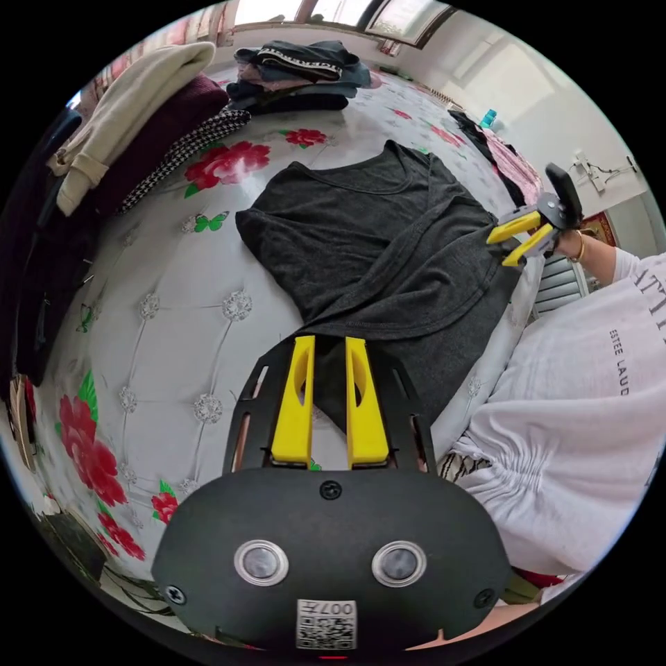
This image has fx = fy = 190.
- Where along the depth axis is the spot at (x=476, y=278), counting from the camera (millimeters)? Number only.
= 329
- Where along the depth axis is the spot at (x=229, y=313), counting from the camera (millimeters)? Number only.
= 233
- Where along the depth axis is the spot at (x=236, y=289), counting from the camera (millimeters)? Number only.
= 238
